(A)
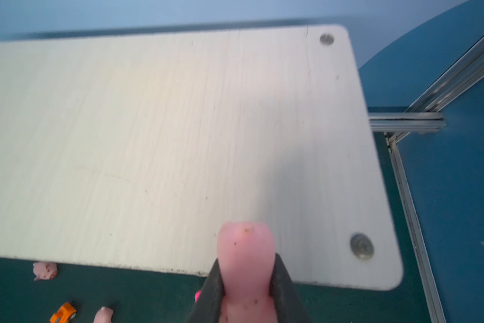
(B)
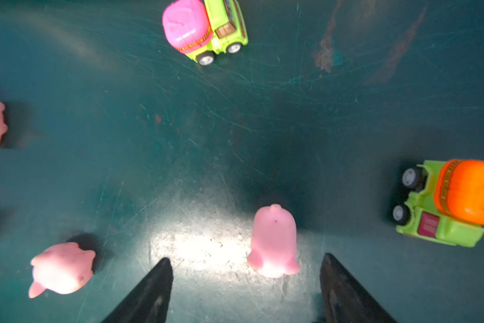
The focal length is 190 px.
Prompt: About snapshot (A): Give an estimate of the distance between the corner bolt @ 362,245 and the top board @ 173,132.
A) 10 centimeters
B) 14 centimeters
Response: B

